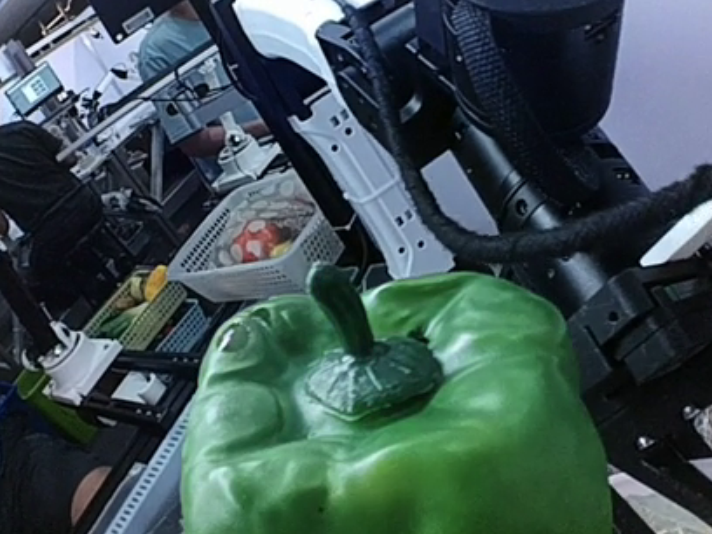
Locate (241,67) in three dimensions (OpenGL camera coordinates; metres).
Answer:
(-0.093, 0.157, -0.452)

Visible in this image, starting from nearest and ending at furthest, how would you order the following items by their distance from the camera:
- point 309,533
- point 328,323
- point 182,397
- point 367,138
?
point 309,533, point 328,323, point 367,138, point 182,397

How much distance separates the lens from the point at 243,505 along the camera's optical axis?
69 millimetres

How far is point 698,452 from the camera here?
0.177 m

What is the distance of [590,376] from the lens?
0.161 metres

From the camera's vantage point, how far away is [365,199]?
511mm

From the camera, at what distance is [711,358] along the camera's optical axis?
0.149m

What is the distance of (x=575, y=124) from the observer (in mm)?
179

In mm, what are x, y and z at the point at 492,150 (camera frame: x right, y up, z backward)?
(51, 43, -214)

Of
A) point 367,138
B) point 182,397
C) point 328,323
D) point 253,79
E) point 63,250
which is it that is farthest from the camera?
point 63,250

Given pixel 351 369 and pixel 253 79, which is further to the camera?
pixel 253 79

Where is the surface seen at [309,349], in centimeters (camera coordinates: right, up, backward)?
(-0.7, -1.2, -8.7)

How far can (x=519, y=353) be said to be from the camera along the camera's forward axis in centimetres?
7.9

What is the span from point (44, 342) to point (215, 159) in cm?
68.4

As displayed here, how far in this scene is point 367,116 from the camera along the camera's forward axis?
262 millimetres

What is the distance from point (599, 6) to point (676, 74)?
0.501 meters

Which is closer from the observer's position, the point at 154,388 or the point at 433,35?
the point at 433,35

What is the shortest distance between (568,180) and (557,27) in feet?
0.195

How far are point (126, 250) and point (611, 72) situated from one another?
3.139 m

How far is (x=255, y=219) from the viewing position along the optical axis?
97.0cm

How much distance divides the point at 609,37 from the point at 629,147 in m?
0.538

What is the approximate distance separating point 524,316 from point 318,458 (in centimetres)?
3.6

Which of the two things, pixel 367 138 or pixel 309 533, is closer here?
pixel 309 533
